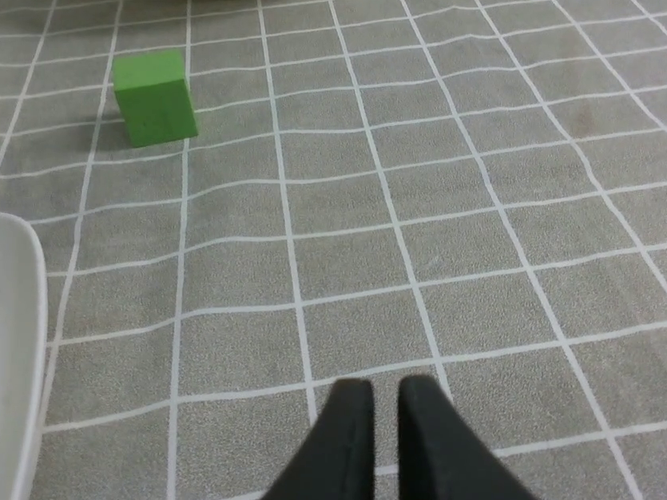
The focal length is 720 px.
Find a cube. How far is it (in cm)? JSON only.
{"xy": [151, 92], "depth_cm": 37.1}
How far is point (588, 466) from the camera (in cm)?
23.7
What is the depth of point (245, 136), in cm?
38.7
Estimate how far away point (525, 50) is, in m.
0.441
